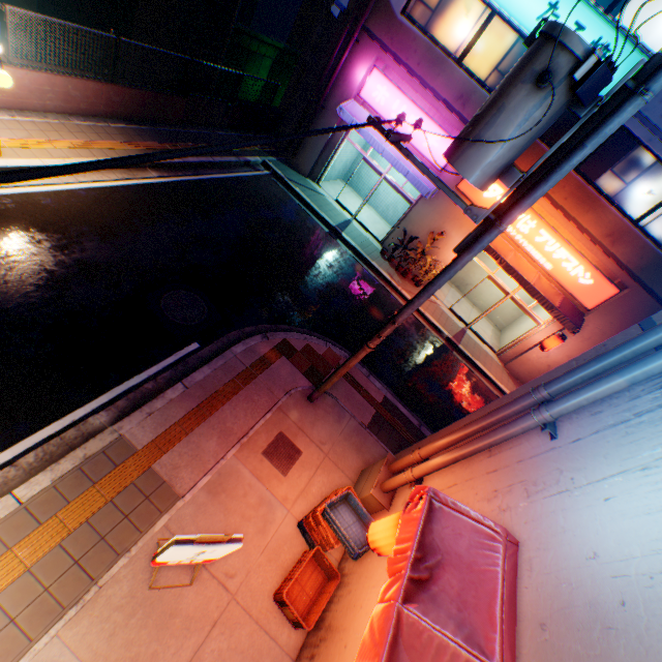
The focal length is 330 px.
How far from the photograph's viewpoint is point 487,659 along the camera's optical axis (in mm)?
2609

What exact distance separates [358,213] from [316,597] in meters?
14.5

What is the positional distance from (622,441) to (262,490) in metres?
5.41

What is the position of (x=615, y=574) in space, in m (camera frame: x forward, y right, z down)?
(2.62, 2.26, 1.93)

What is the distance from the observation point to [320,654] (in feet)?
15.1

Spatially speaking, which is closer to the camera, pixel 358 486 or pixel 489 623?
pixel 489 623

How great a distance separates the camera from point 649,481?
2961 millimetres

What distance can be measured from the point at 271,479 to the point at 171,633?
249 cm

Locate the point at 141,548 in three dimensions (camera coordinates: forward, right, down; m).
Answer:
(4.75, -2.73, 3.13)

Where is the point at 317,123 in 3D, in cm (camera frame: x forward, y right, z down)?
(1452, -61, -910)

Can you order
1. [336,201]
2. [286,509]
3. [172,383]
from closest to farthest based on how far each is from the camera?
[286,509] → [172,383] → [336,201]

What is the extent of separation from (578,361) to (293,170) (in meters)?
14.4

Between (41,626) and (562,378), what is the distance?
7.13m

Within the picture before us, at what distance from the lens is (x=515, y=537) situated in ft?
11.8

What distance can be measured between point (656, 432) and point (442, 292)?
1395cm

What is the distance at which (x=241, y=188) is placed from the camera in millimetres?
12500

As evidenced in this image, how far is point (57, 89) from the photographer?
341 inches

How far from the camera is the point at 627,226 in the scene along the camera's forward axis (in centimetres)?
1126

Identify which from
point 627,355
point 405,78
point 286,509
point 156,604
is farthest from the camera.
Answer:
point 405,78

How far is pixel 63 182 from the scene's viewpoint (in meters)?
8.12

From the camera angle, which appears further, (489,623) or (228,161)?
(228,161)

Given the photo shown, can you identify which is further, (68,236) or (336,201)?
(336,201)

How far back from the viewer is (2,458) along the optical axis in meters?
4.68
